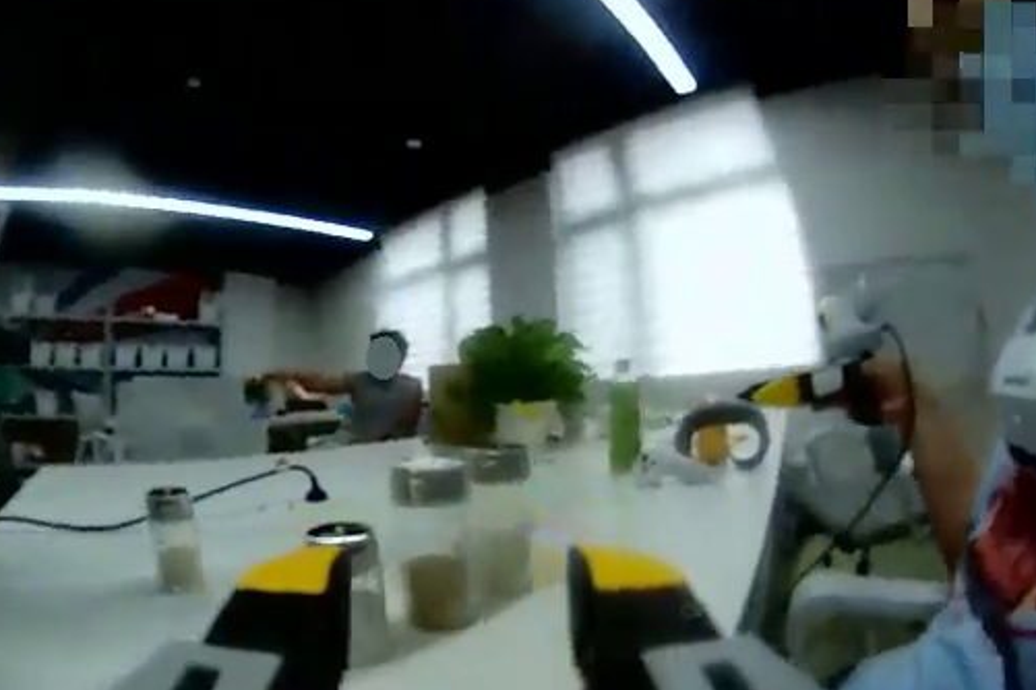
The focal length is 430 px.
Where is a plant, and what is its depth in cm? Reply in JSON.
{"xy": [522, 360], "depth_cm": 112.5}
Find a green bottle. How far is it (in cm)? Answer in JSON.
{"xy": [623, 449], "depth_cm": 76.6}
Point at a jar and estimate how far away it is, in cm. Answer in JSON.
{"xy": [431, 488], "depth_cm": 27.2}
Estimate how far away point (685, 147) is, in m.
2.27
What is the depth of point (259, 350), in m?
5.09
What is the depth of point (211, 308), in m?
4.70
